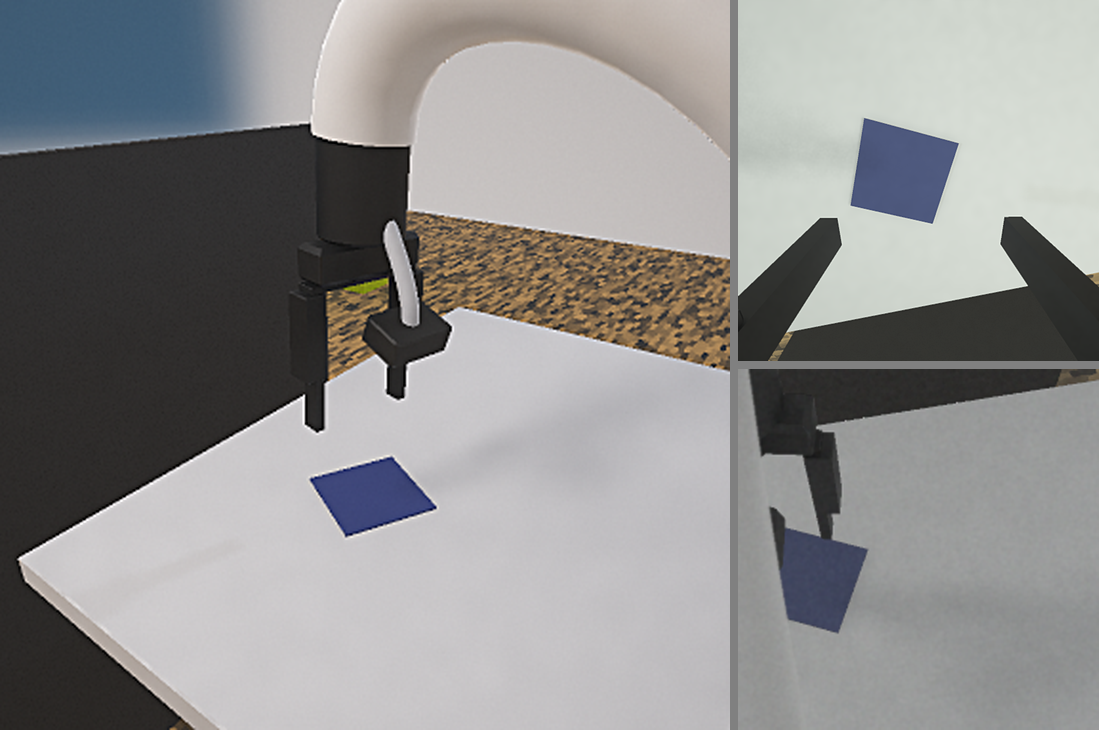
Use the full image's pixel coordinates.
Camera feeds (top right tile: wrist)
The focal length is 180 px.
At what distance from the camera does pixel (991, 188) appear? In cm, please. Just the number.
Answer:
19.9
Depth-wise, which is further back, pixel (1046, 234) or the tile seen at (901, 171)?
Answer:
pixel (1046, 234)
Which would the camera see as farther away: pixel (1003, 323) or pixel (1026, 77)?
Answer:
pixel (1003, 323)
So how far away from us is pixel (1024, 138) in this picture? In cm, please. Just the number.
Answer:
18.2
